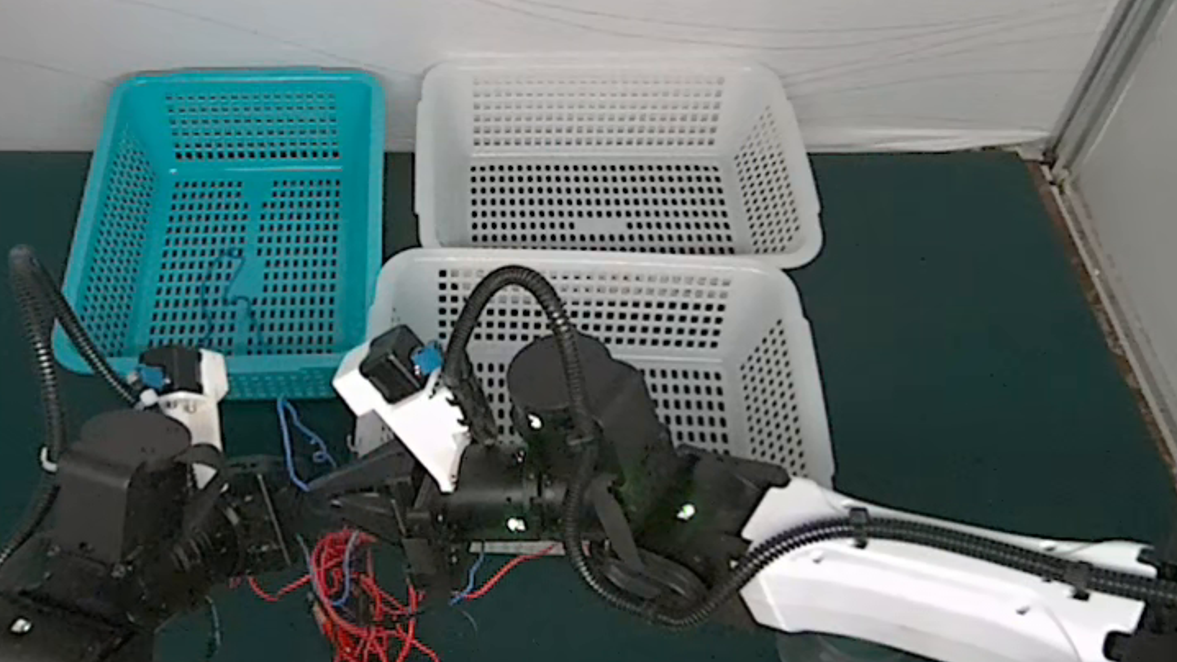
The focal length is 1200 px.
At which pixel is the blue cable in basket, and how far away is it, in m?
(268, 282), 1.134 m
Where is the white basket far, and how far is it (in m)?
(686, 159), 1.233 m
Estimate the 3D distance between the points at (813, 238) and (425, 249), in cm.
33.6
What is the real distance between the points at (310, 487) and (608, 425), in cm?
22.2
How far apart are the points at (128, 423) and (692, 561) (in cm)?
30.3
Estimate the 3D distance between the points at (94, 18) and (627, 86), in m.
0.528
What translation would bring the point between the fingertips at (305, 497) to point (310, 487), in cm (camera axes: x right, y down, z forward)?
0.4, -0.8, -1.0
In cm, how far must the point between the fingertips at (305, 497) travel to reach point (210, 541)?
7.1
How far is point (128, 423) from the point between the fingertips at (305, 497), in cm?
14.3
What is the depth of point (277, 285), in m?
1.134
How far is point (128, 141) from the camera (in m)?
1.148
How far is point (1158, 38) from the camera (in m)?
1.130
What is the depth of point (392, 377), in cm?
65.7
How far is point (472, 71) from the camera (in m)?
1.188
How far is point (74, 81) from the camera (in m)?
1.176
